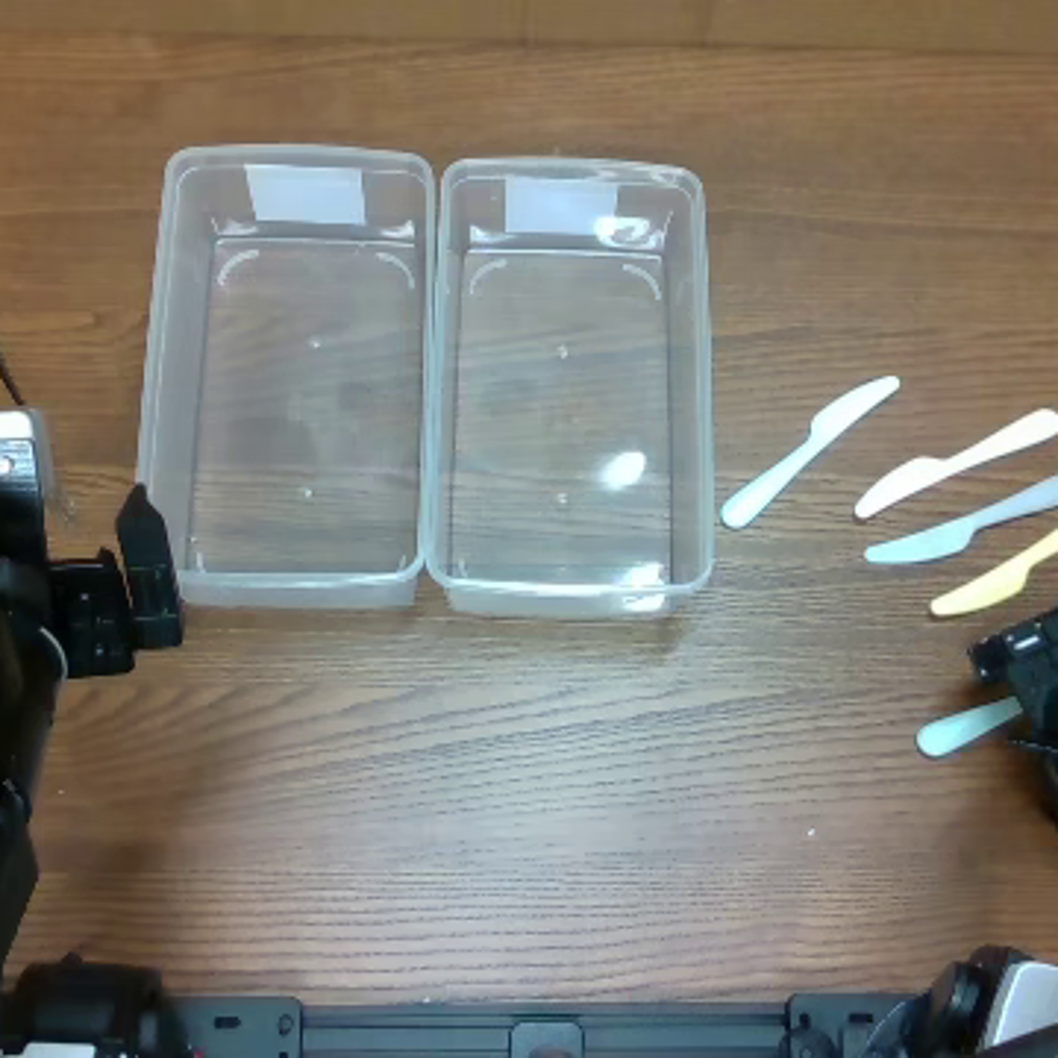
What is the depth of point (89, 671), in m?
0.613
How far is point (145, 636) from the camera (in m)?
0.631
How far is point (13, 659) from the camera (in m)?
0.498
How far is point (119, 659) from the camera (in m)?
0.611
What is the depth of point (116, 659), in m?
0.611
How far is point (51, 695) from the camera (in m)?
0.555
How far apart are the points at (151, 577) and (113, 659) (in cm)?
4.1
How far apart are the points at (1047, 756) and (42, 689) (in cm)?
58.0
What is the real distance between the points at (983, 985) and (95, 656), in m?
0.490
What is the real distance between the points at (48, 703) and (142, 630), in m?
0.084
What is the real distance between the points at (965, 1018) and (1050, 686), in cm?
21.4
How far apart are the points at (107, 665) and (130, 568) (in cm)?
4.6
